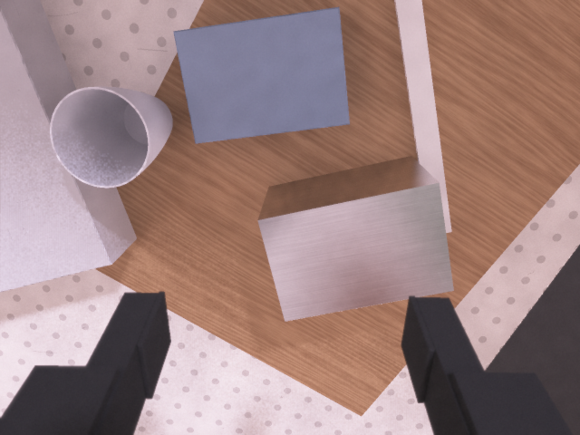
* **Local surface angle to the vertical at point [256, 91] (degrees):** 90
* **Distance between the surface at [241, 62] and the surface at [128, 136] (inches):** 4.4
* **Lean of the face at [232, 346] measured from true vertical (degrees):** 87
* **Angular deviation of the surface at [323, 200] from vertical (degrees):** 0
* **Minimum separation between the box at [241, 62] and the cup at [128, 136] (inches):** 0.7
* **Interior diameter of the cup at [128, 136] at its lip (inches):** 2.2
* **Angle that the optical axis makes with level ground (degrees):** 71
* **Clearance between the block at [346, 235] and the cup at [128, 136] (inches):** 2.9
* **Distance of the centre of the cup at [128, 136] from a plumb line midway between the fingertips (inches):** 4.7
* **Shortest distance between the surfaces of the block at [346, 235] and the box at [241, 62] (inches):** 1.5
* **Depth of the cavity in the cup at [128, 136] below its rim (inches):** 3.3
